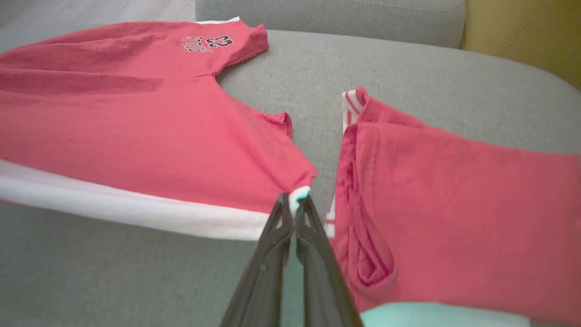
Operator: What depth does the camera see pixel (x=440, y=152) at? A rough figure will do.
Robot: About 18 cm.
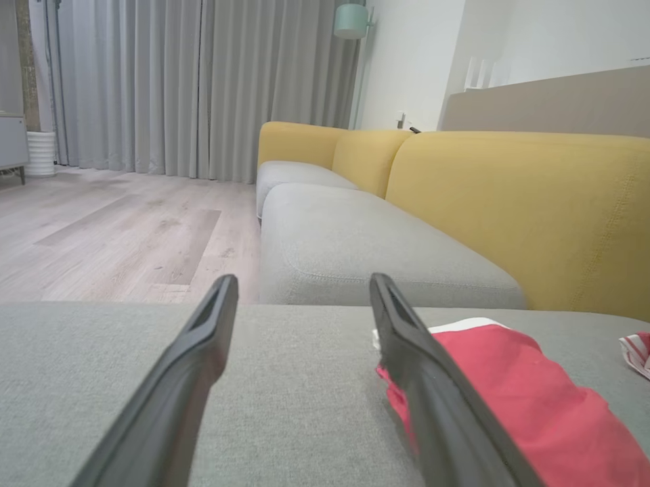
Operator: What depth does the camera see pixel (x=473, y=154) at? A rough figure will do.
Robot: About 108 cm.
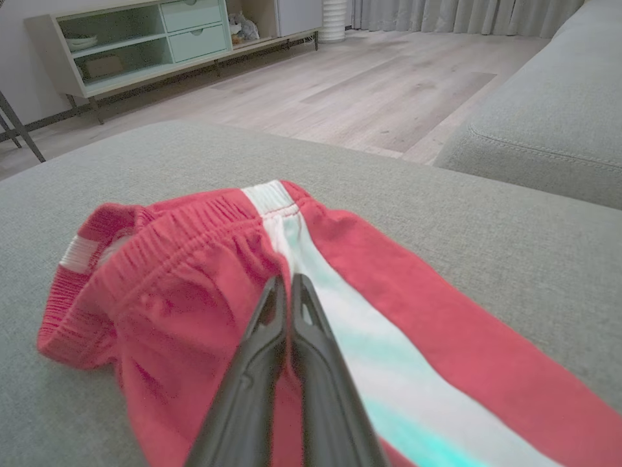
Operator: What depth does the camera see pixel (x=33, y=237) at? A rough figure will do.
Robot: About 23 cm.
